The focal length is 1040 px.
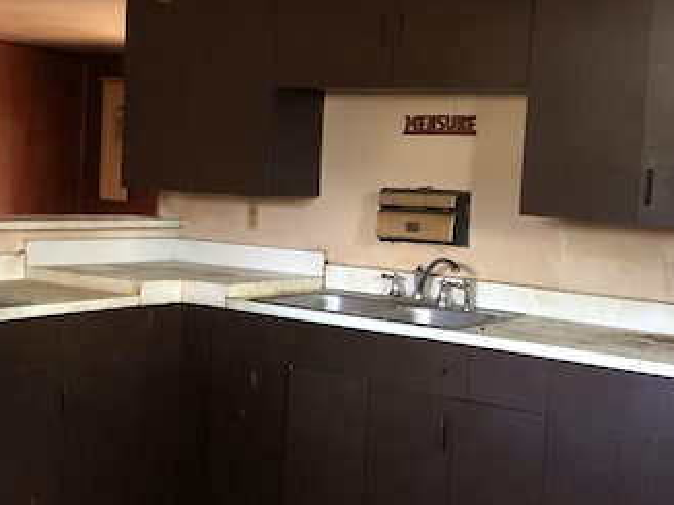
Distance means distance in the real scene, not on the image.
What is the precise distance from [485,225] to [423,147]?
0.38m

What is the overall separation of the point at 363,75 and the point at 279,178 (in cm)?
55

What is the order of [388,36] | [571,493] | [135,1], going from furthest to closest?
1. [135,1]
2. [388,36]
3. [571,493]

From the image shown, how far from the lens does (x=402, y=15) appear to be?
3405mm

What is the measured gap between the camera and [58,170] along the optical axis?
927 centimetres

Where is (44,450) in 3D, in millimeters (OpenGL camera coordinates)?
(-910, -615, -3237)

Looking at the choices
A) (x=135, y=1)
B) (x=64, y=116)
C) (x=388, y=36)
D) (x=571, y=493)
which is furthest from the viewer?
(x=64, y=116)

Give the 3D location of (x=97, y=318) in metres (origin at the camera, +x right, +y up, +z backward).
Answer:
(-0.77, -0.21, -3.36)

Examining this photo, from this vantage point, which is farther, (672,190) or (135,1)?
(135,1)

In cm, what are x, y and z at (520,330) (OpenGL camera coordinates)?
(55, -24, -313)

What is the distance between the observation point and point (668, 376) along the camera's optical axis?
271cm

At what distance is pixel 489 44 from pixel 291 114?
2.96ft

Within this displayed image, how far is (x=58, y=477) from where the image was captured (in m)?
3.29

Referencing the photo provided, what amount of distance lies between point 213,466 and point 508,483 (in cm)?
111

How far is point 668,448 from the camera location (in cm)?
272

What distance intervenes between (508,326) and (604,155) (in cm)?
60

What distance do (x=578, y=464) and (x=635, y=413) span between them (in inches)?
9.0

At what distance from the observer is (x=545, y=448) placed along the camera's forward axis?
2916mm

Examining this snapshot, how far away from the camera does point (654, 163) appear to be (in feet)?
9.71

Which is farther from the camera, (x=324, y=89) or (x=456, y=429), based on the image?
(x=324, y=89)

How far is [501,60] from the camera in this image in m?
3.22

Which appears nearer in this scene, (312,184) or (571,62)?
(571,62)

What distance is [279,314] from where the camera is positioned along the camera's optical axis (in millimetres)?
3425
